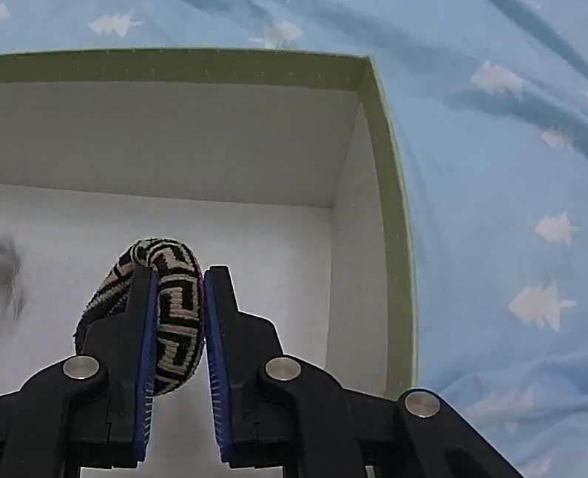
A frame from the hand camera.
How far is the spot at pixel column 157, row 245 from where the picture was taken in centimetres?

12.3 centimeters.

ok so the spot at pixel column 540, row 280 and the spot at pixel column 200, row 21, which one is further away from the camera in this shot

The spot at pixel column 200, row 21.

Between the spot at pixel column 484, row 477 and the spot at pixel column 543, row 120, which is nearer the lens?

The spot at pixel column 484, row 477.

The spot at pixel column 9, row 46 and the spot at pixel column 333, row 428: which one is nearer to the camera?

The spot at pixel column 333, row 428.

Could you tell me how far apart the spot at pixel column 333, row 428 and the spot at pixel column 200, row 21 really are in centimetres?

30.5 centimeters.

